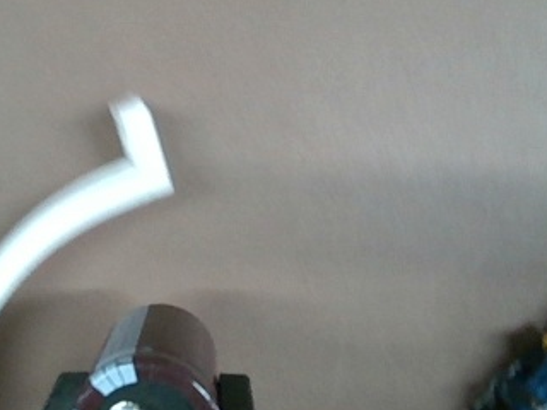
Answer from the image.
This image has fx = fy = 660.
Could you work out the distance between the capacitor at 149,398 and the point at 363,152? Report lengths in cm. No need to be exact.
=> About 12 centimetres
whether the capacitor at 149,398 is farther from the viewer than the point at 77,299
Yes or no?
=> No
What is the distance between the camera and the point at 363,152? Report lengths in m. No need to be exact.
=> About 0.22 metres
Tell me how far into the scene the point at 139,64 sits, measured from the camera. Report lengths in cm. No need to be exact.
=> About 20 centimetres
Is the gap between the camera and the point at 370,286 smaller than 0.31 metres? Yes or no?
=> Yes
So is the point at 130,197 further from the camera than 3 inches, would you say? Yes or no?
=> Yes
